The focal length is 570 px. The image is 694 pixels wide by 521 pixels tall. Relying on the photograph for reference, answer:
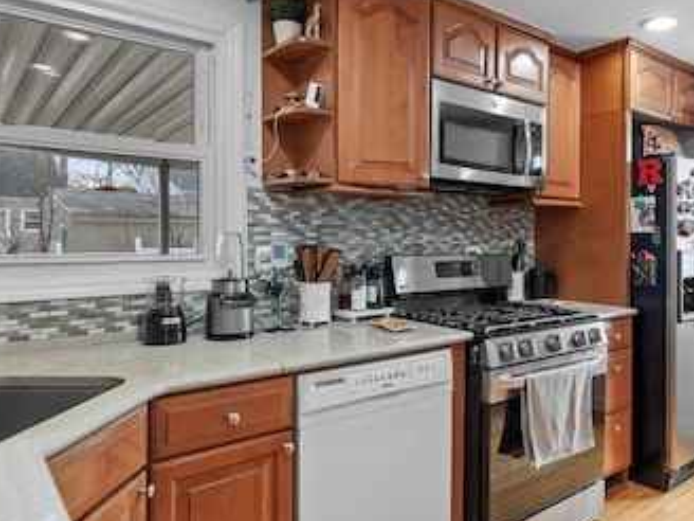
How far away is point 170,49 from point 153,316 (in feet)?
3.41

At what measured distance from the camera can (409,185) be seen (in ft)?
7.61

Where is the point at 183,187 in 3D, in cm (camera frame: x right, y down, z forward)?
(-62, -29, 234)

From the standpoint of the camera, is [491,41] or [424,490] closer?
[424,490]

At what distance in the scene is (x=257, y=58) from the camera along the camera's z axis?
235cm

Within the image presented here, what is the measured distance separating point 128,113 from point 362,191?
0.90 metres

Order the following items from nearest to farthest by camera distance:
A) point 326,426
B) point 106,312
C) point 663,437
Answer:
1. point 326,426
2. point 106,312
3. point 663,437

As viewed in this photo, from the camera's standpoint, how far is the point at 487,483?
207 cm

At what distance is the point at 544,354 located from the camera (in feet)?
7.12

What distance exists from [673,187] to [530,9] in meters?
1.12

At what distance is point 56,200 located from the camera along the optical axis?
2.13 meters

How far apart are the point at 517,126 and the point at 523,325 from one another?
994mm

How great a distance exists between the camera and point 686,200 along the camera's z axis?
266 cm

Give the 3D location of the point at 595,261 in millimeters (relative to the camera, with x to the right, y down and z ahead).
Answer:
(1369, 6, 2920)

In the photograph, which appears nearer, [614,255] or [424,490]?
[424,490]

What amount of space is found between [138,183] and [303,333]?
2.75 ft

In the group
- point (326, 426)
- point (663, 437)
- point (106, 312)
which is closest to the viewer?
point (326, 426)

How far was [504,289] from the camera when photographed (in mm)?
2983

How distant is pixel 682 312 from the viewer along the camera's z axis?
106 inches

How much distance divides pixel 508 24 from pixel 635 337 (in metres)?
1.72

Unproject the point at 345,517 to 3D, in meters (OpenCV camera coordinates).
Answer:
(0.01, 0.80, 1.83)

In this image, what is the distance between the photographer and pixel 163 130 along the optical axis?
2.28 meters
